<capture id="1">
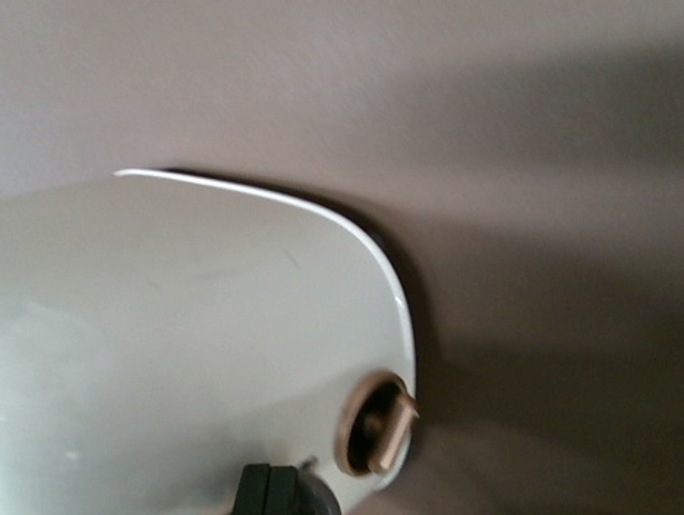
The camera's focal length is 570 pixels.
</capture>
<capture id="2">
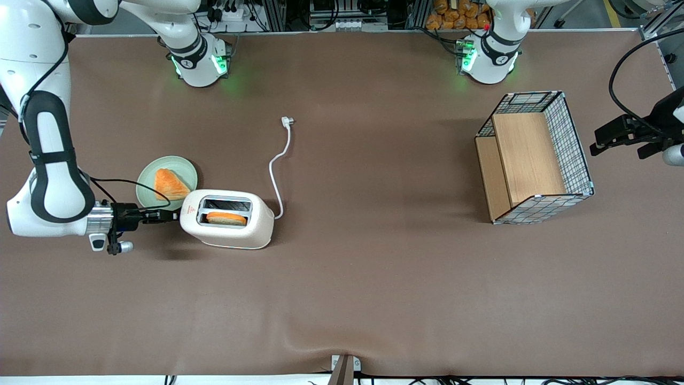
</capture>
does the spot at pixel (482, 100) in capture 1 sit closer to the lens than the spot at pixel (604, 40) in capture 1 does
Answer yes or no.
no
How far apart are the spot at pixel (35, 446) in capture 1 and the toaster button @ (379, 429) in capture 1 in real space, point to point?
11.1 centimeters
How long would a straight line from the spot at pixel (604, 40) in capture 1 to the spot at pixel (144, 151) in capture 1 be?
25.3 centimeters
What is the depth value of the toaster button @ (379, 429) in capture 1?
19.7 centimeters
